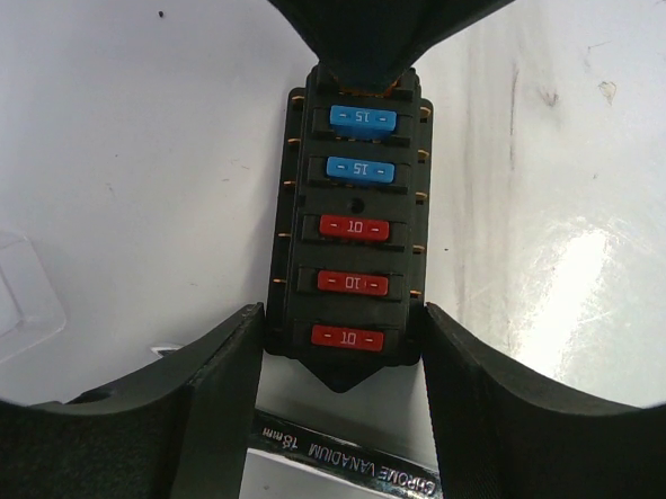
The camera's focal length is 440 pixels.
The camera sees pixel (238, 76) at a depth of 17 cm.
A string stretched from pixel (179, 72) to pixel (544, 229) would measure 15 cm.
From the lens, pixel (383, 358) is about 12 cm away.
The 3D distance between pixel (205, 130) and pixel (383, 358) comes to 11 cm.
